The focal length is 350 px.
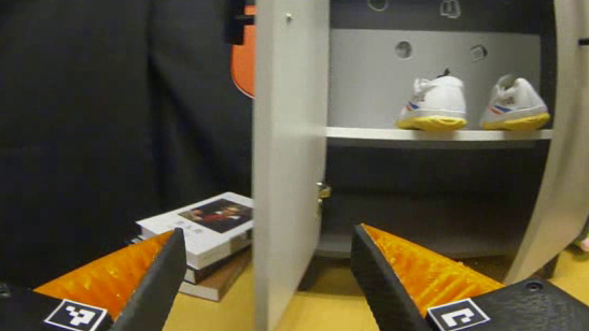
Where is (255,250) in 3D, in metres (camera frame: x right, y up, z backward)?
(-0.029, -0.078, -0.263)

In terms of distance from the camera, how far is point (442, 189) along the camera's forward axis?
666 mm

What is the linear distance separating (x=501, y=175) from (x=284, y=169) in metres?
0.552

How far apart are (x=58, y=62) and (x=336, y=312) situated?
2.602 ft

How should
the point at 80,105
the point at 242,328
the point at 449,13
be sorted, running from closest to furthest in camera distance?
the point at 242,328
the point at 449,13
the point at 80,105

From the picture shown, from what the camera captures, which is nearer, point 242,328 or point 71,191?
point 242,328

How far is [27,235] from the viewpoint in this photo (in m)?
0.615

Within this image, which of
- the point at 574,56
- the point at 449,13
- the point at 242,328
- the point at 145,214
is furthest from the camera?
the point at 145,214

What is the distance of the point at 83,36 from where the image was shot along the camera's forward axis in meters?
0.664

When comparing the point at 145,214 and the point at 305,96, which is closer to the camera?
the point at 305,96

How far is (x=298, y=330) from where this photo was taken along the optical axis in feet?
1.426

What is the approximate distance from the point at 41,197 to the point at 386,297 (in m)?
0.815

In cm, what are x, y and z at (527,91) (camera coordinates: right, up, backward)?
(29.0, 8.2, -34.8)

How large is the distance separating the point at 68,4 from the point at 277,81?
0.716 m

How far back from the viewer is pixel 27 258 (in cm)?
61.5

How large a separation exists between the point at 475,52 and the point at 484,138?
331 mm

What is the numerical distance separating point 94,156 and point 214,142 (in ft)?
1.123

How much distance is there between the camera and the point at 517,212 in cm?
54.9

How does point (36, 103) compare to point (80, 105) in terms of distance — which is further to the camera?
point (80, 105)

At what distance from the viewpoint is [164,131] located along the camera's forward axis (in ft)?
3.203

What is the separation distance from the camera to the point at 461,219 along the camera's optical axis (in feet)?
1.805

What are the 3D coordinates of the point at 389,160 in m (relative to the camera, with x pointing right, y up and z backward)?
(0.185, 0.005, -0.660)

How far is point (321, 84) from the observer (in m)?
0.394
